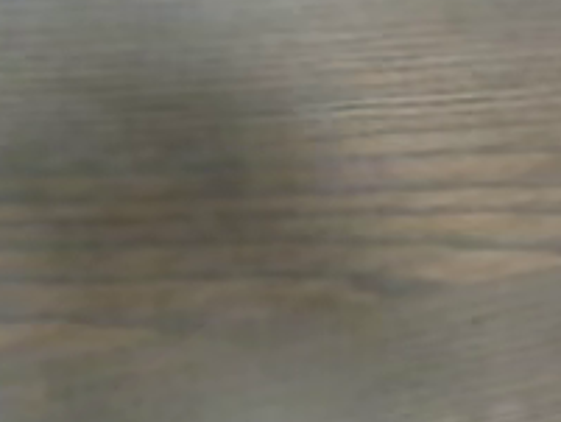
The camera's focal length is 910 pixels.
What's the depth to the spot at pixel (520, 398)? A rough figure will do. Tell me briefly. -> The camera is separated from the spot at pixel (520, 398) by 0.36m.
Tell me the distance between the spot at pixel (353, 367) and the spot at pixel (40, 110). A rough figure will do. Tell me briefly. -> The estimated distance from the spot at pixel (40, 110) to the spot at pixel (353, 367) is 0.17m.
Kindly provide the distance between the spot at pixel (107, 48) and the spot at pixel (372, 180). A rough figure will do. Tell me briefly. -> Straight-line distance, the spot at pixel (107, 48) to the spot at pixel (372, 180): 0.13m.
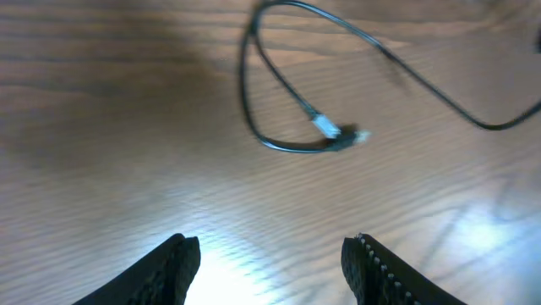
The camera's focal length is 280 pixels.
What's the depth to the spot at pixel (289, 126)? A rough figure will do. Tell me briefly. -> The camera is separated from the spot at pixel (289, 126) by 0.22m.
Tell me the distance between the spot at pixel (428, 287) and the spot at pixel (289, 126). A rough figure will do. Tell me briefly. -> The estimated distance from the spot at pixel (289, 126) to the spot at pixel (428, 287) is 0.17m.
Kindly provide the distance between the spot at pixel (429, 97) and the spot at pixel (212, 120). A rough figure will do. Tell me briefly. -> Straight-line distance, the spot at pixel (429, 97) to the spot at pixel (212, 120): 0.23m.
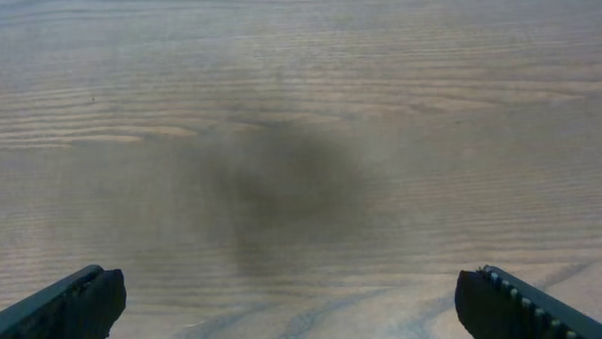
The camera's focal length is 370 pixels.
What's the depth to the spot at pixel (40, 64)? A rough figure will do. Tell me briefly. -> The camera is separated from the spot at pixel (40, 64) by 0.44m.
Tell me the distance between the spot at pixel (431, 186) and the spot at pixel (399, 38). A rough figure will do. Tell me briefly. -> The estimated distance from the spot at pixel (399, 38) to the spot at pixel (431, 186) is 0.20m.
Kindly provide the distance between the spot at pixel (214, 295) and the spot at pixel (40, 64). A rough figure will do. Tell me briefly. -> Straight-line distance, the spot at pixel (214, 295) to the spot at pixel (40, 64): 0.36m.
